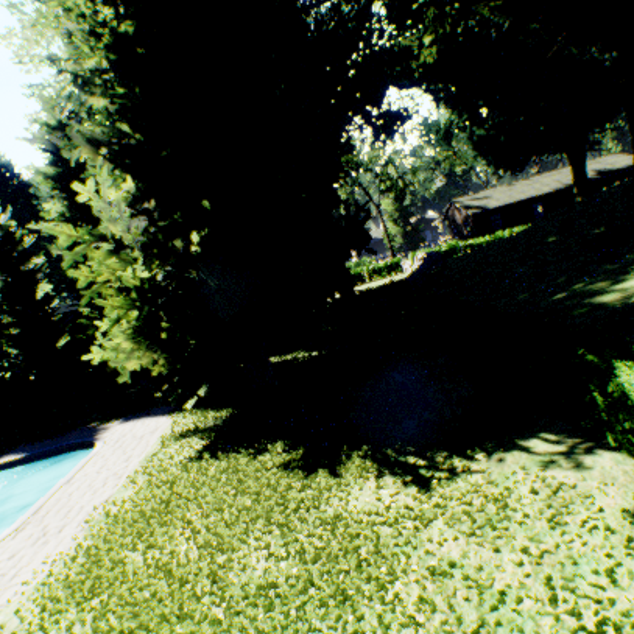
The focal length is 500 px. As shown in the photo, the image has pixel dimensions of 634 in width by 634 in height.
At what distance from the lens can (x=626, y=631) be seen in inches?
206

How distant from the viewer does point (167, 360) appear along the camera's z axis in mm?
17721

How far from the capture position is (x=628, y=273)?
19.4 metres

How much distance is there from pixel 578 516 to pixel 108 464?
13832mm

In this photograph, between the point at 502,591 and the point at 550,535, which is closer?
the point at 502,591

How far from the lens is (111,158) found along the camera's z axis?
15.5m

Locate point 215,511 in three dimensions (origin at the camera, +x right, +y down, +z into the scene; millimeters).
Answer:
(-2194, 4227, 10495)

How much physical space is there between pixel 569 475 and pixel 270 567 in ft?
17.2

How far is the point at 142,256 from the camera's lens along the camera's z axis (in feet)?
51.5

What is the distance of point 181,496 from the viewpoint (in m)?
11.8

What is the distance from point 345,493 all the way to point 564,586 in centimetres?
458

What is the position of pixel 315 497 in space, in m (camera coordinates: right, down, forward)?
(-0.04, 3.71, 10.00)

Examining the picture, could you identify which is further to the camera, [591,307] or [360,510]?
[591,307]

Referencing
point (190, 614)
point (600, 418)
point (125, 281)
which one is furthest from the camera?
point (125, 281)

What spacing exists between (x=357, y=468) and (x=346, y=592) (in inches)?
155

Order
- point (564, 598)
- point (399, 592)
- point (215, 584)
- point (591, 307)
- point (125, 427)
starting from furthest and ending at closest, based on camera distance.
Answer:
point (125, 427) > point (591, 307) > point (215, 584) > point (399, 592) > point (564, 598)

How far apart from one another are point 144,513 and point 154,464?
11.4 ft

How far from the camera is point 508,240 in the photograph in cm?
3617

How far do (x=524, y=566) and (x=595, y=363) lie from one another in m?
3.90

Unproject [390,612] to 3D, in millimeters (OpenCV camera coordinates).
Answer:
(948, 3874, 6349)

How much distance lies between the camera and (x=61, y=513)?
12.8 metres

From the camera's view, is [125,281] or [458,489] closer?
[458,489]

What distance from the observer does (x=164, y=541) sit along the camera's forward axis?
32.1 ft
